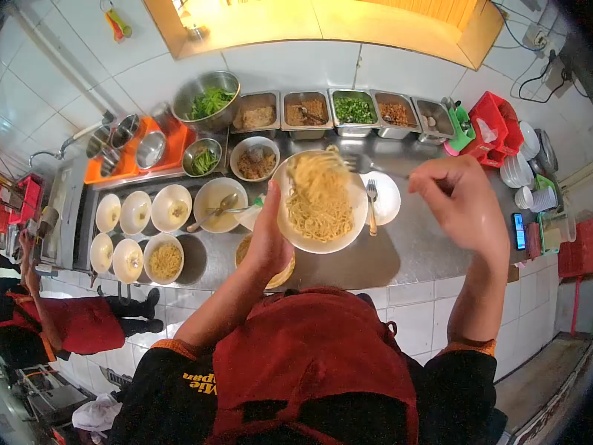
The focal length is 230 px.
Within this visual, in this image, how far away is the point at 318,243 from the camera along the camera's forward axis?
0.34m

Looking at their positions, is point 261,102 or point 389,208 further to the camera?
point 261,102

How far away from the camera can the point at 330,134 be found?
30.49 inches

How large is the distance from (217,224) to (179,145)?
0.29 meters

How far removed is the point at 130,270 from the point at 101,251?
0.18m

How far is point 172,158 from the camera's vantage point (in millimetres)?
634

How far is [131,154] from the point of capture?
616 millimetres

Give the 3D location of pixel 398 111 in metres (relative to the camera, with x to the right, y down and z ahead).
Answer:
(0.381, -0.402, 0.709)

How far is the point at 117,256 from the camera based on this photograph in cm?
62.0

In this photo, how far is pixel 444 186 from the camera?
0.624 feet

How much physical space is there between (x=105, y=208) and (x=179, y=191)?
371mm

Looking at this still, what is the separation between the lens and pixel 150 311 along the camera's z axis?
137.0 cm

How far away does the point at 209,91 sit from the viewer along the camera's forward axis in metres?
0.62

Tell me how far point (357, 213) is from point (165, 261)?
57.5 cm

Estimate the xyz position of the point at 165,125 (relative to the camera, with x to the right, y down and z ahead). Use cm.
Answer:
(-41.5, -31.4, 60.0)

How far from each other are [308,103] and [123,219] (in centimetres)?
78.3

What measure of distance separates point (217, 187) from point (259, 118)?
0.29 meters

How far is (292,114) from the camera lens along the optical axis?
72.2 centimetres

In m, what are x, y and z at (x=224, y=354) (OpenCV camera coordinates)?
(-0.090, 0.171, 0.250)
